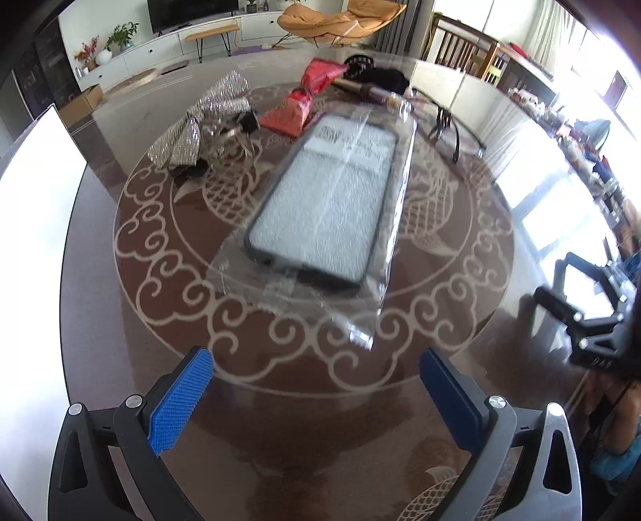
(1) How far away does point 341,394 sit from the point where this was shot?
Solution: ~12.0 centimetres
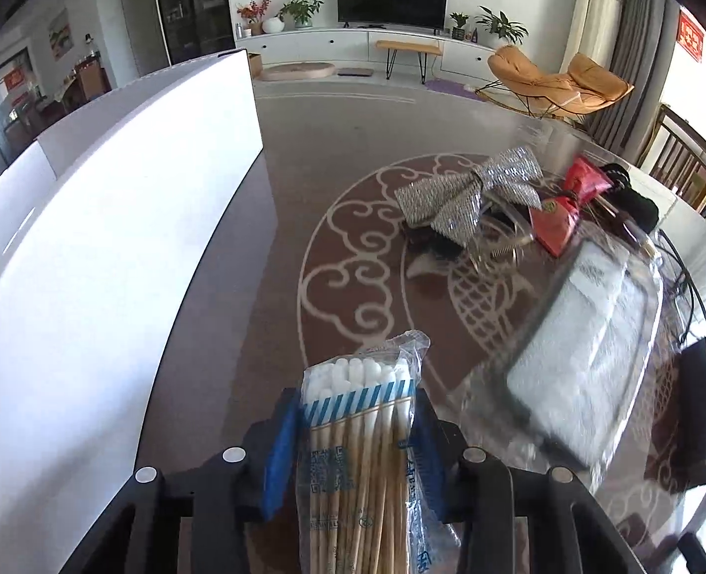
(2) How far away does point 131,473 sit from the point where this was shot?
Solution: ~9.8 centimetres
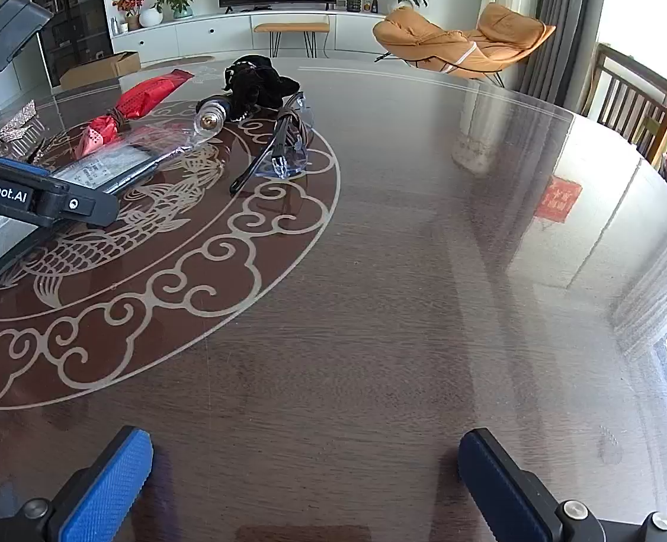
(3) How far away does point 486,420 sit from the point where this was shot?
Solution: ~11.9 centimetres
